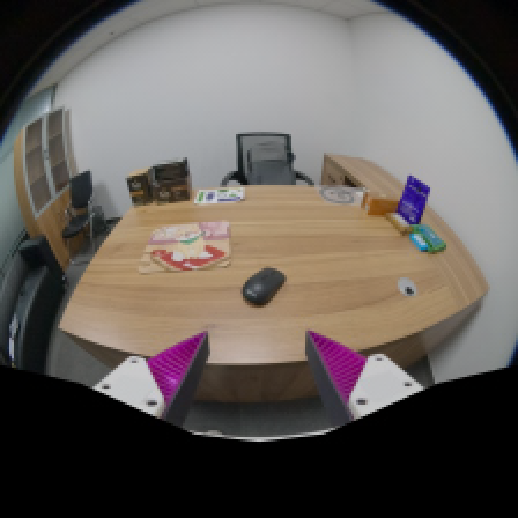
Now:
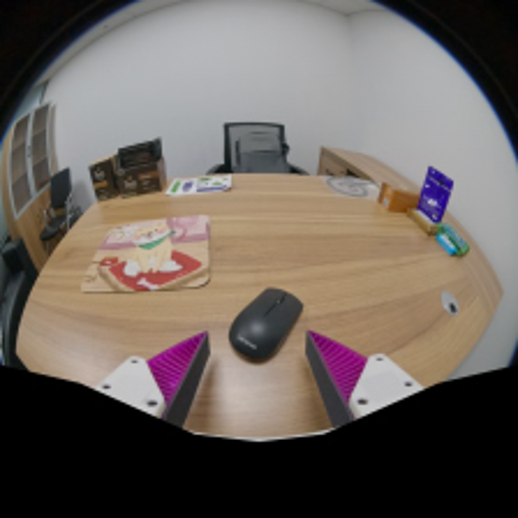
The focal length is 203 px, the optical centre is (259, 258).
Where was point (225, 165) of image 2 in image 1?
[239, 172]
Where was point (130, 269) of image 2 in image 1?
[177, 257]
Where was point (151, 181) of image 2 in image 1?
[181, 192]
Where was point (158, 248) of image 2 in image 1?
[195, 243]
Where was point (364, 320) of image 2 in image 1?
[326, 289]
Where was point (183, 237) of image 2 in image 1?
[212, 236]
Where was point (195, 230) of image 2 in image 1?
[219, 231]
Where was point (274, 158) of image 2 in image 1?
[281, 166]
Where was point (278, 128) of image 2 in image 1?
[285, 137]
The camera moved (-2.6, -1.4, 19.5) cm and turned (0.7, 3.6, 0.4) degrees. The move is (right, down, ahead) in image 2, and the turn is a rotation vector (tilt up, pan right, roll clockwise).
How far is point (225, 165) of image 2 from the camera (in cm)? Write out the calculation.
Match in image 1: (239, 172)
Lens distortion: too large to triangulate
Depth by eye ~ 125.3 cm
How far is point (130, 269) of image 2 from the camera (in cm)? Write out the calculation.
Match in image 1: (177, 257)
Lens distortion: too large to triangulate
Depth by eye ~ 30.2 cm
